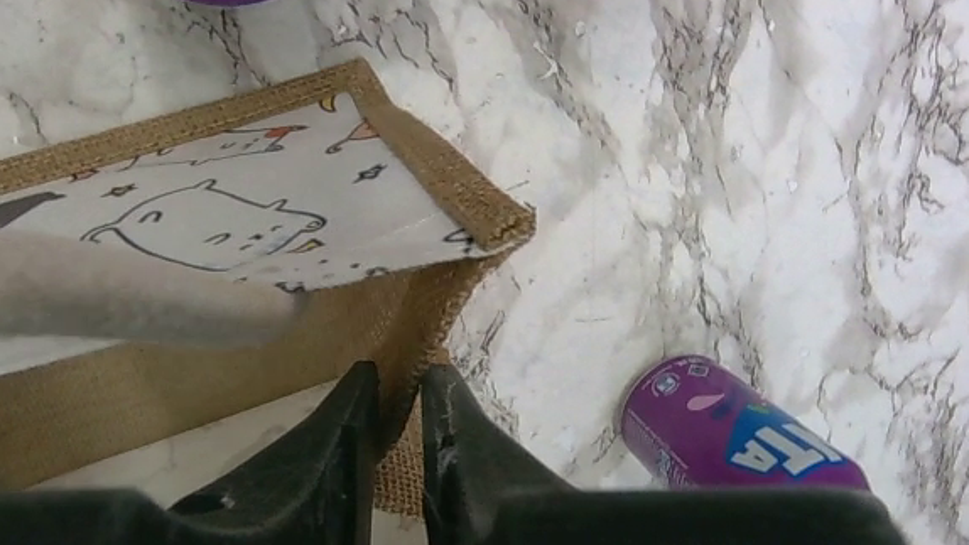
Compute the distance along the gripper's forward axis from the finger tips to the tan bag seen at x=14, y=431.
About 4.9 cm.
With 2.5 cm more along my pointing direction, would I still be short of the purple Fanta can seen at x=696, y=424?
Yep.
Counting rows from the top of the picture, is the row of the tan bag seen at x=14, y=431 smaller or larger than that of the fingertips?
Larger.
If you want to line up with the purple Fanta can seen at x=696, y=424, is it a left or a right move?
Right.
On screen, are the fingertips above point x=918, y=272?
Nope.
